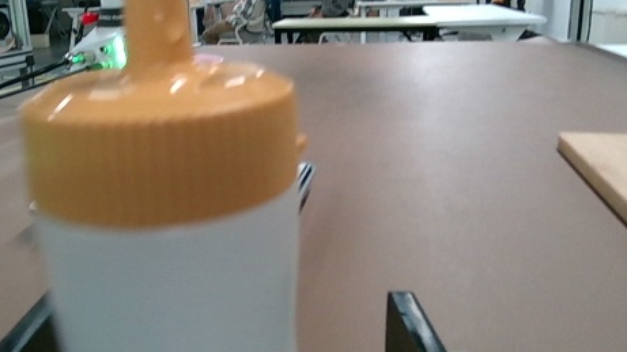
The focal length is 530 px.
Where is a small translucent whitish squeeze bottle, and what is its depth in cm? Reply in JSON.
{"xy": [163, 161], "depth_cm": 7.5}
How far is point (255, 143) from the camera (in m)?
0.08
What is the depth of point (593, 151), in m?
0.50
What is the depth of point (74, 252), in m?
0.08
